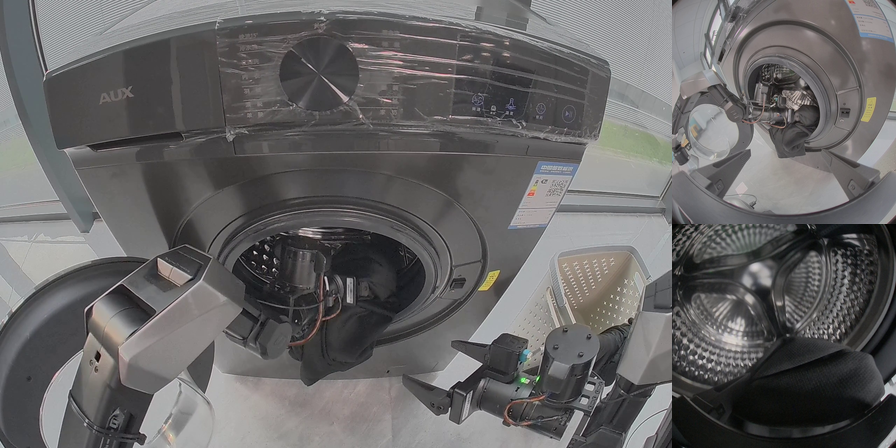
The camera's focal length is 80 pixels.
Give me the depth of pixel column 790, row 280. Answer in centimetres.
Answer:
18.9 cm
Depth reading at pixel column 763, row 280 (centimetres)?
Answer:
15.3 cm
what depth is pixel column 792, row 331 at
Answer in centimetres.
Answer:
30.7 cm
Compute the depth of pixel column 786, row 269 in camera coordinates. Answer in centimetres.
Answer:
15.9 cm
How far would I have to move to get from pixel column 790, row 280 to pixel column 763, row 280 in a straight line (centimetres)?
Answer:
8.0 cm
Between pixel column 761, row 294 and pixel column 756, row 298, how far is it (centimetres)?
Answer:
2.0 cm
In the actual world, pixel column 792, row 331 is how far from pixel column 765, row 306 (centimetres)?
Answer:
14.9 cm
